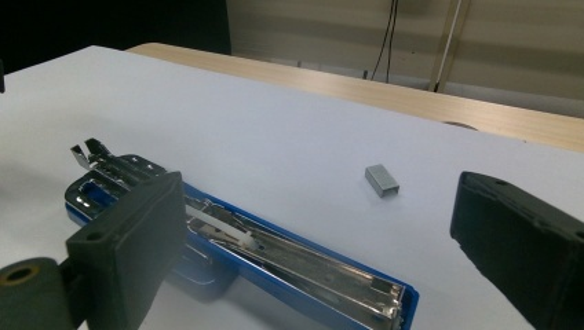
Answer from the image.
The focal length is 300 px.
**Would the staple block make it through a 1.4 inches-wide passage? Yes or no?**
Yes

**how long the staple block in real life
Use inches. Roughly is fine.**
1 inch

**Need to know the nearer one: the open channel or the staple block.**
The open channel

